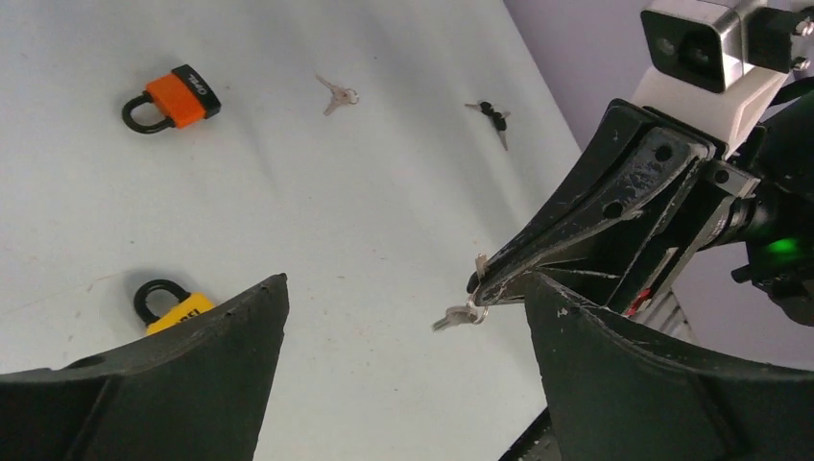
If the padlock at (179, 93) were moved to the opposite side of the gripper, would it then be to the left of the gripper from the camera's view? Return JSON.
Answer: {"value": "no"}
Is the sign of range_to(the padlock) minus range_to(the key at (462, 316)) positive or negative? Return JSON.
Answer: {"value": "positive"}
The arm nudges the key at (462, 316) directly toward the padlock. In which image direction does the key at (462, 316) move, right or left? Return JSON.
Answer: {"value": "left"}
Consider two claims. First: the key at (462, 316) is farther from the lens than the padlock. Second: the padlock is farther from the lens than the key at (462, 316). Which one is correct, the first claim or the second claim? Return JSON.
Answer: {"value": "the second claim"}
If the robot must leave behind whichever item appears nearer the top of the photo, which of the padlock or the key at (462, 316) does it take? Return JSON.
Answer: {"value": "the key"}
